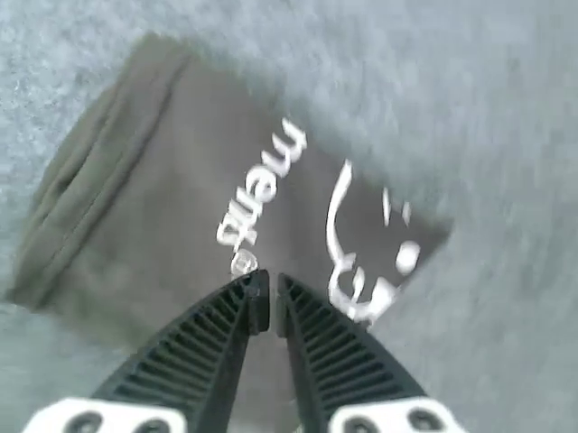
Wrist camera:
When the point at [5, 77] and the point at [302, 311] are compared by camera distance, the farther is the point at [5, 77].
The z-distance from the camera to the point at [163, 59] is 0.19 m.
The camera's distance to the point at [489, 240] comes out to 0.22 m.
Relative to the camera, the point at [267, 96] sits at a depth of 0.20 m.
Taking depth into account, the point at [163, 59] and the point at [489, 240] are 0.19 m apart.
